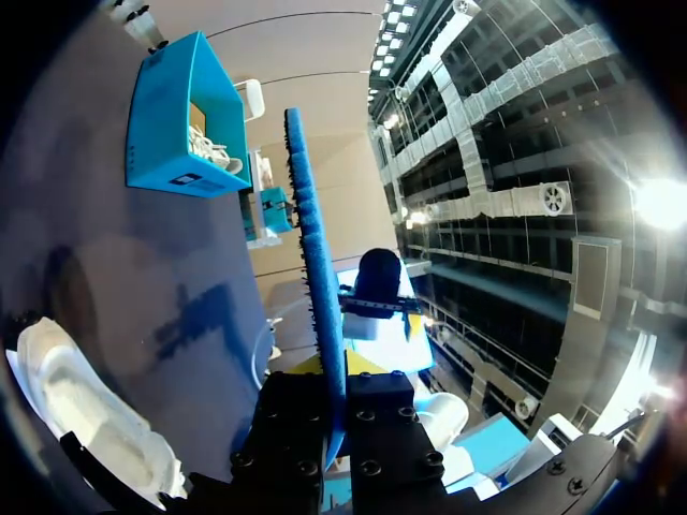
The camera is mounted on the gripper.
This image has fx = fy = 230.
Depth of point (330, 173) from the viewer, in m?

About 2.40 m.

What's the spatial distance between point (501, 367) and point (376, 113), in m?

About 8.04 m.

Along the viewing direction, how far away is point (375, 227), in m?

About 2.40 m.

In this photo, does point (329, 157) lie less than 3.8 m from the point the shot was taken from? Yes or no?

Yes.

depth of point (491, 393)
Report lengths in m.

About 4.12 m.

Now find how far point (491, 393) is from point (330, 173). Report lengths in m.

About 6.07 m.

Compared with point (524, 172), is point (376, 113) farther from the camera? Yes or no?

Yes.

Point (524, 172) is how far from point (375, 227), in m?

About 3.15 m.

